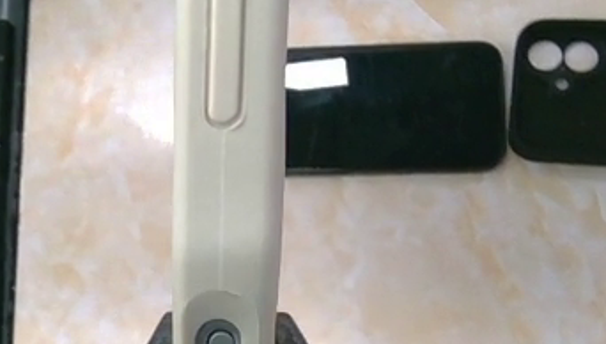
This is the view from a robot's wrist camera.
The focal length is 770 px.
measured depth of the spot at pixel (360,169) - 15.8 inches
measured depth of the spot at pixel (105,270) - 16.0 inches
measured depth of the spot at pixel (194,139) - 3.2 inches
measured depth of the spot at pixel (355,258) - 15.4 inches
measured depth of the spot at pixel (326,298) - 15.2 inches
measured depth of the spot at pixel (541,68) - 16.1 inches
